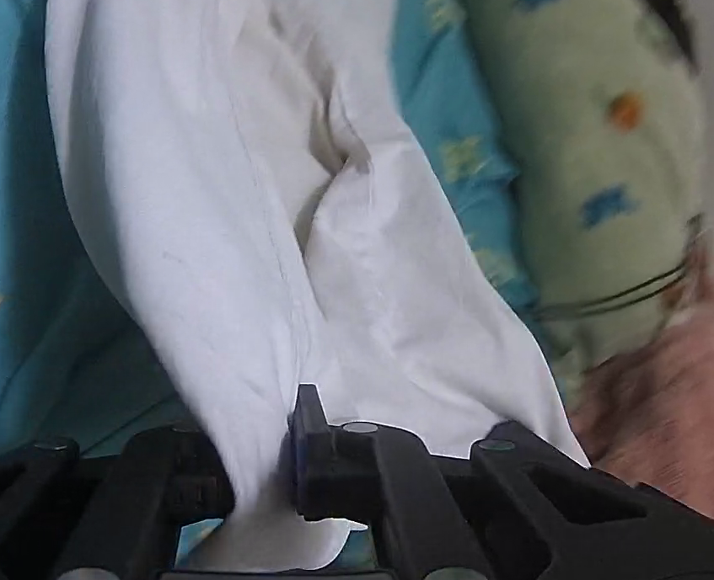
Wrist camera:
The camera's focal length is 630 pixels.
> Pick the nearer of point (360, 468) and point (78, 359).
a: point (360, 468)
b: point (78, 359)
a
> between point (331, 471) and point (672, 233) which is further from camera
a: point (331, 471)
b: point (672, 233)
b
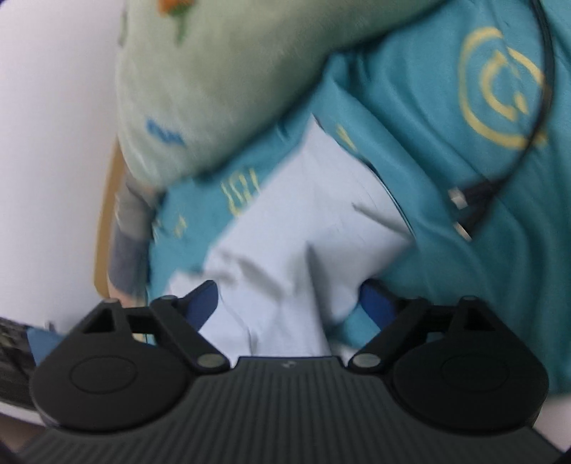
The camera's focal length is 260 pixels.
> Pick the nearer of point (235, 204) and point (444, 248).
a: point (235, 204)
b: point (444, 248)
b
> between point (408, 215) and point (163, 308) which is further from camera
a: point (408, 215)
b: point (163, 308)
a
